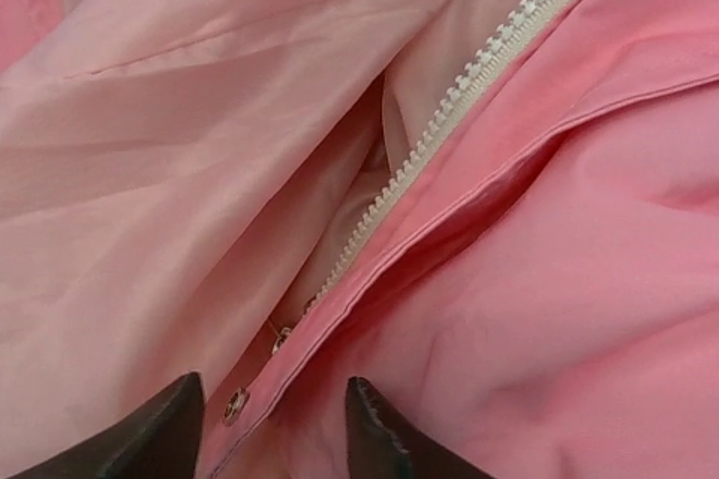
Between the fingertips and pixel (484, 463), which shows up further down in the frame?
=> Pixel (484, 463)
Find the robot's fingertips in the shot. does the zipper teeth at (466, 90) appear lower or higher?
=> Higher
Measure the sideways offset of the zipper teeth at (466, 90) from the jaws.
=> Right: 4.6 centimeters
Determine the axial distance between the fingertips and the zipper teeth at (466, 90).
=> 5.2 centimeters
